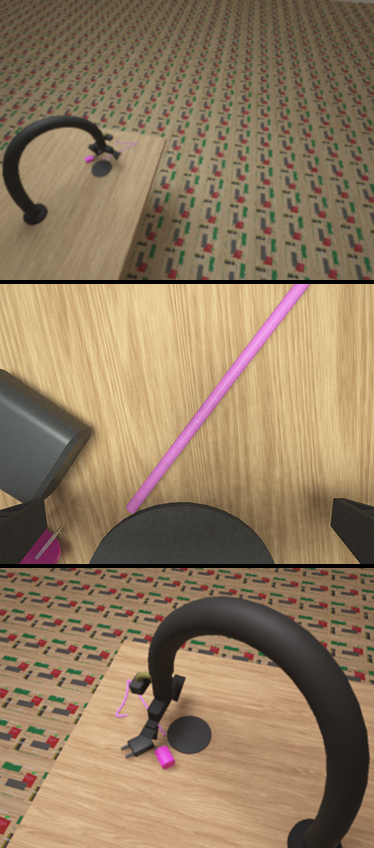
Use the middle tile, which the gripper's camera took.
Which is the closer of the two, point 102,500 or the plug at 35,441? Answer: the plug at 35,441
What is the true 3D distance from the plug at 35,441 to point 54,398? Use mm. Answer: about 25 millimetres
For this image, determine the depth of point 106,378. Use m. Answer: about 0.104 metres
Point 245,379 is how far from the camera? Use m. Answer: about 0.103 metres
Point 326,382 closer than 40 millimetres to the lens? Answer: no
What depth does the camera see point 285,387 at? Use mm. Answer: about 104 millimetres
